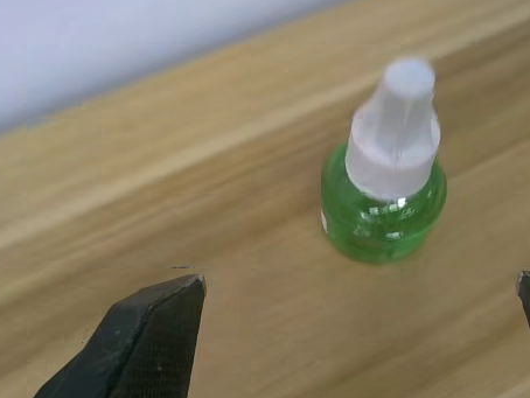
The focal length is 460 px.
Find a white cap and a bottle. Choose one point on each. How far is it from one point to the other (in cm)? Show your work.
White cap: at (393, 139), depth ≈ 12.4 cm
Bottle: at (384, 188), depth ≈ 13.8 cm
Offset across the image ≈ 1.2 cm
Depth offset = 13.8 − 12.4 = 1.4 cm
Straight-line distance = √(offset across the image² + depth offset²) = √(1.2² + 1.4²) = 1.8 cm
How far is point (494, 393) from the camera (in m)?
0.159
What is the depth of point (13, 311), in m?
0.175
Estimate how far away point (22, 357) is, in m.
0.167
